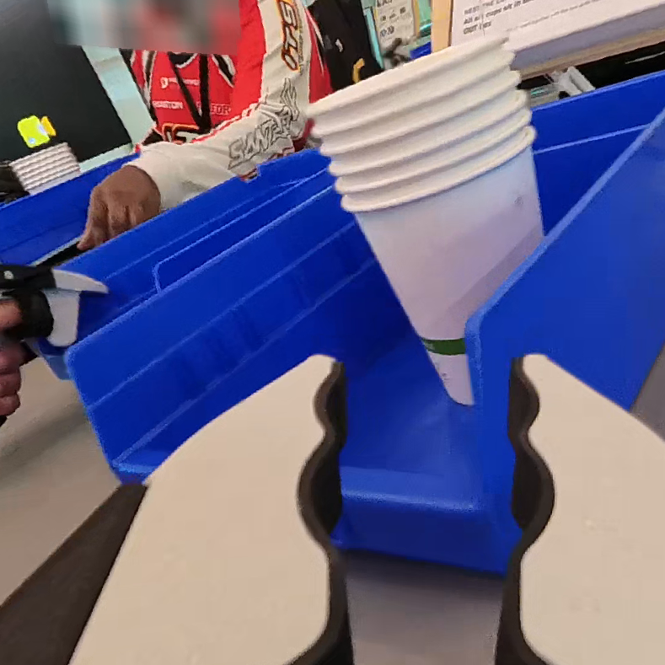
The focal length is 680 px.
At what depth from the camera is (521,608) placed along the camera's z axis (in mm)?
70

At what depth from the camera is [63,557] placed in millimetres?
84

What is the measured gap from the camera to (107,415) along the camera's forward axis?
12.55 inches

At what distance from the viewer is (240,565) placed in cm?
7.9

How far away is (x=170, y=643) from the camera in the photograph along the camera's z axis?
70mm
